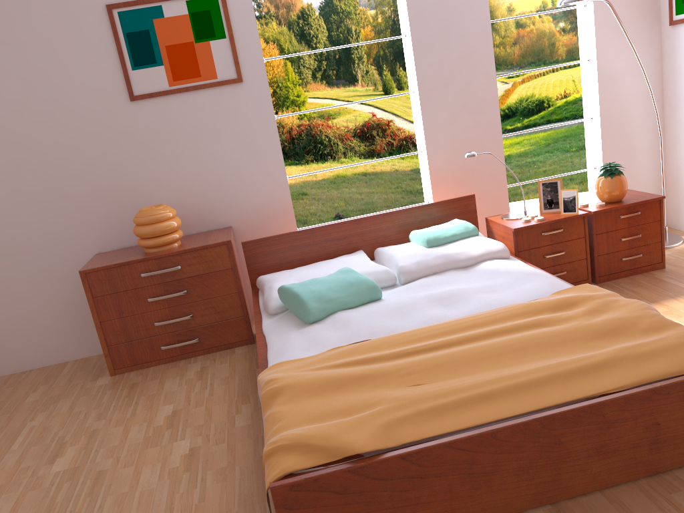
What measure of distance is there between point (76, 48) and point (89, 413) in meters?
1.96

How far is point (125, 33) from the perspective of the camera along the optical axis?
328cm

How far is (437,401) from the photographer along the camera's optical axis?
179 centimetres

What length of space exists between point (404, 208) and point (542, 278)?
134 cm

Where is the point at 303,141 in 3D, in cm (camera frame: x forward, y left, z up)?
(564, 37, 109)

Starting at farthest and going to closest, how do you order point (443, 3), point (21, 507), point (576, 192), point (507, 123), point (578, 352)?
point (507, 123) > point (443, 3) > point (576, 192) > point (21, 507) > point (578, 352)

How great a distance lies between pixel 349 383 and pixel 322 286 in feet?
2.69

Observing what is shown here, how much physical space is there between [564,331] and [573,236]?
1.35 meters

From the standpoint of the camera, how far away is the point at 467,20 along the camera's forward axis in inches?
141

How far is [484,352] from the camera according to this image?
6.68 feet

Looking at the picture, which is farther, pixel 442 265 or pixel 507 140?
pixel 507 140

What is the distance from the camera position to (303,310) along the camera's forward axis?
266cm

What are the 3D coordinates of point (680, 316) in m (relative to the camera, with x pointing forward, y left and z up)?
(2.79, -1.60, -0.28)

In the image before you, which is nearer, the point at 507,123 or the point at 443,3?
the point at 443,3

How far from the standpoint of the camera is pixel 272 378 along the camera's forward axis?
2096 millimetres

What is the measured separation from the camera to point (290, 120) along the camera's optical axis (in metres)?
5.57

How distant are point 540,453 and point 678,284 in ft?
6.38

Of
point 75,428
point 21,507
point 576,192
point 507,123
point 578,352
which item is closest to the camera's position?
point 578,352

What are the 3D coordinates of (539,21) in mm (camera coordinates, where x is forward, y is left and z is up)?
(5439, -1812, 2156)

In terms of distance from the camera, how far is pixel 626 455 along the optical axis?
176 centimetres

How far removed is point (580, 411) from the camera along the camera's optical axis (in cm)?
170

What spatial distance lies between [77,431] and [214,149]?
1.70 meters

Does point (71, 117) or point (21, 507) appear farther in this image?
point (71, 117)
